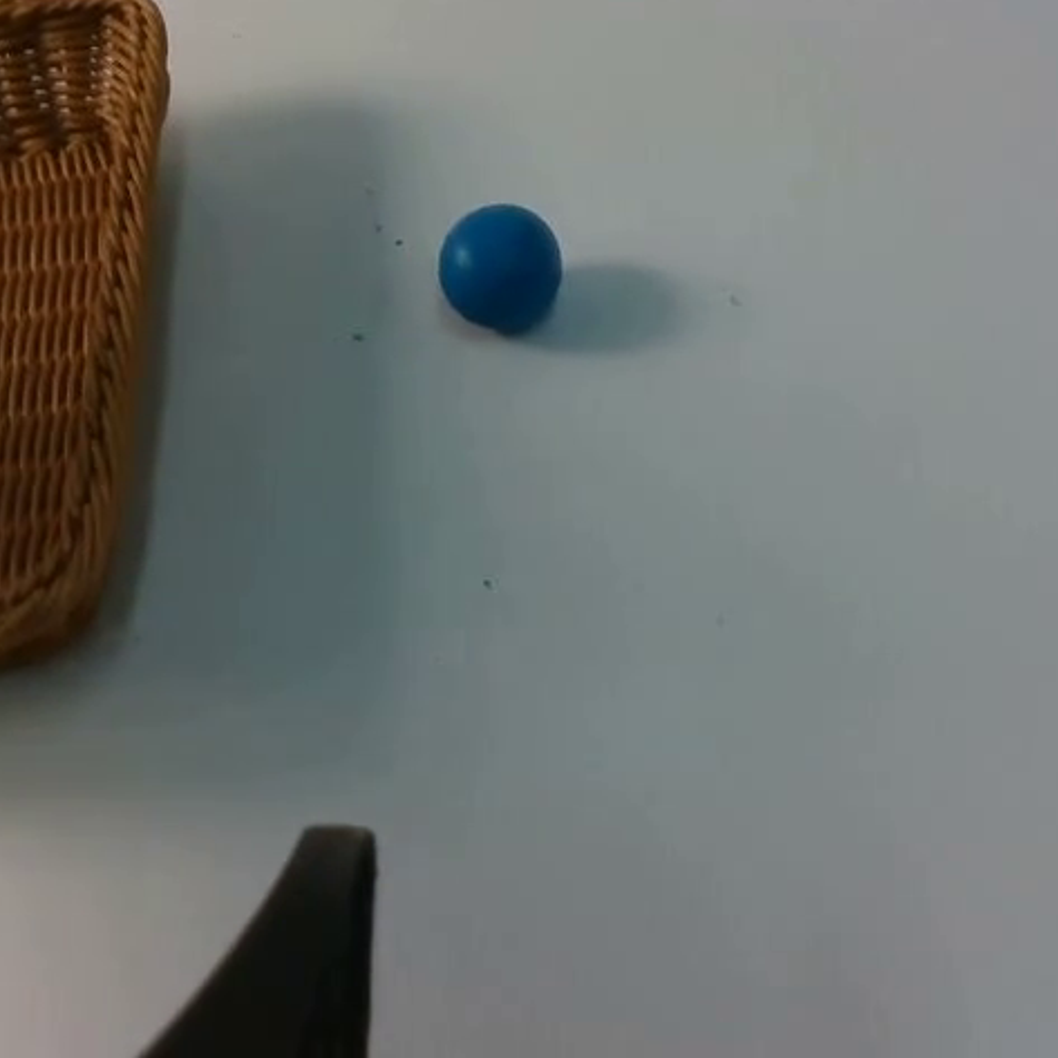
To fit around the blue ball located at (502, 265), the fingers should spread 4cm.
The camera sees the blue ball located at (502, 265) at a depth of 46cm.
